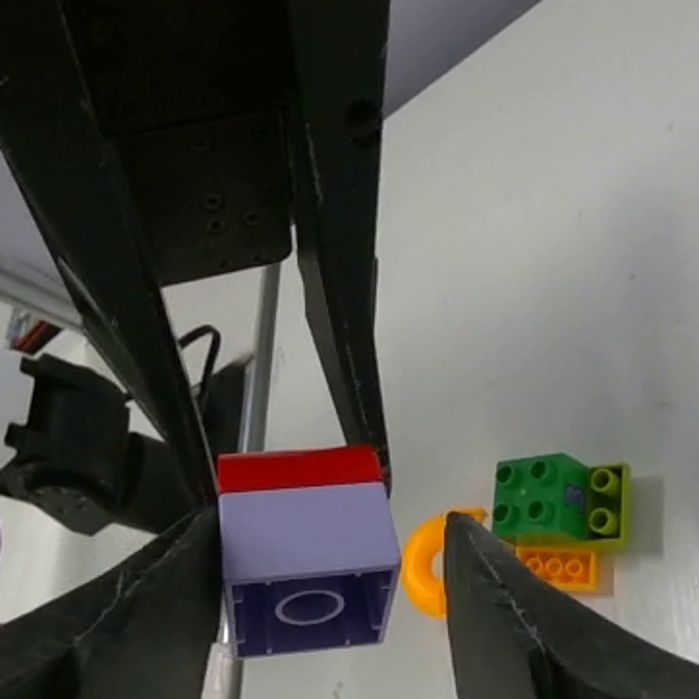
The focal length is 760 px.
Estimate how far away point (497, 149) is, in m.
0.45
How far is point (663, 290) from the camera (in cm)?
33.1
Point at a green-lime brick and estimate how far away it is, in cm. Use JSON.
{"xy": [559, 501], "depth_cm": 28.9}
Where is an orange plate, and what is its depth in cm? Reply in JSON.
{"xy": [562, 566], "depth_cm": 30.7}
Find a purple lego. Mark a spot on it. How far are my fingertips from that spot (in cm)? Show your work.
Where the fingertips would meet: pixel (331, 526), depth: about 14.9 cm
Purple lego: pixel (304, 551), depth: about 13.5 cm
Forward = object depth - fingertip depth = 13.5 - 14.9 = -1.4 cm
Right of the fingertips: about -0.4 cm
Down from the fingertips: about 0.3 cm
Straight-line distance = sqrt(forward^2 + right^2 + down^2) = sqrt((-1.4)^2 + (-0.4)^2 + 0.3^2) = 1.5 cm
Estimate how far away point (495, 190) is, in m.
0.43
